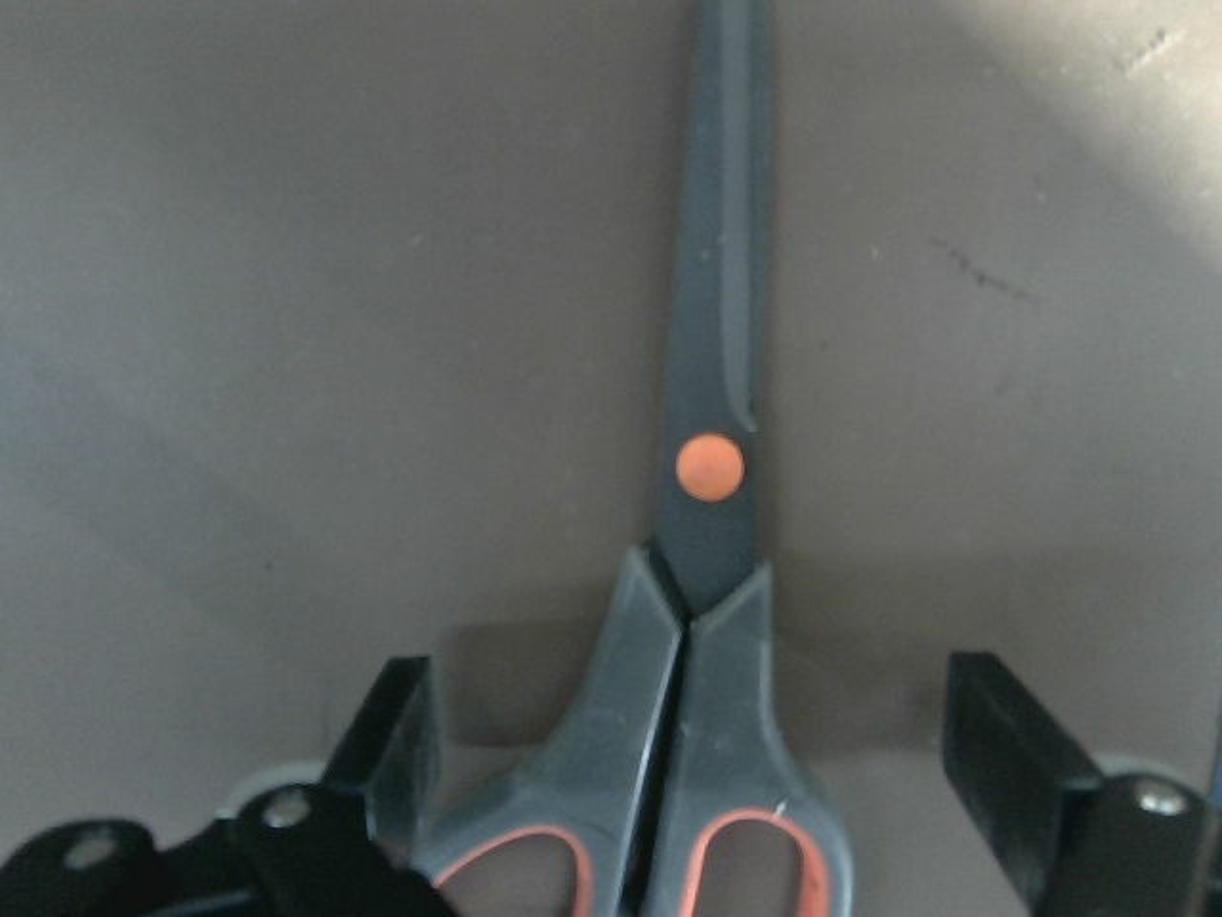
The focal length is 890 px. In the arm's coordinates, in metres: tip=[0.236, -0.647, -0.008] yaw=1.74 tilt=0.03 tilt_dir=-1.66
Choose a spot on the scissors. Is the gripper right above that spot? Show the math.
Scissors: pixel (663, 753)
Where the gripper would land: (690, 673)
Gap right in the picture ≈ -0.005 m
Gap up in the picture ≈ -0.004 m
Picture right, in the arm's axes = (cos(yaw), sin(yaw)) = (cos(1.74), sin(1.74)) = (-0.168, 0.986)
Picture up, in the arm's axes = (-sin(yaw), cos(yaw)) = (-0.986, -0.168)
Move = gap right × picture right + gap up × picture up = -0.005 × (-0.168, 0.986) + (-0.004) × (-0.986, -0.168) = (0.005, -0.004) m
Target = tip + move = (0.236, -0.647) + (0.005, -0.004) = (0.241, -0.651) m
Length of the move = √(0.005² + (-0.004)²) = 0.006 m
Lined up (within 0.02 m)? 0.006 < 0.02, so yes
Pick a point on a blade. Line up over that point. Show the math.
Blade: pixel (707, 535)
Where the gripper would land: (690, 673)
Gap right in the picture ≈ 0.002 m
Gap up in the picture ≈ 0.030 m
Picture right, in the arm's axes = (cos(yaw), sin(yaw)) = (cos(1.74), sin(1.74)) = (-0.168, 0.986)
Picture up, in the arm's axes = (-sin(yaw), cos(yaw)) = (-0.986, -0.168)
Move = gap right × picture right + gap up × picture up = 0.002 × (-0.168, 0.986) + 0.030 × (-0.986, -0.168) = (-0.030, -0.003) m
Target = tip + move = (0.236, -0.647) + (-0.030, -0.003) = (0.206, -0.650) m
Length of the move = √((-0.030)² + (-0.003)²) = 0.030 m
Lined up already (within 0.02 m)? 0.030 ≥ 0.02, so no
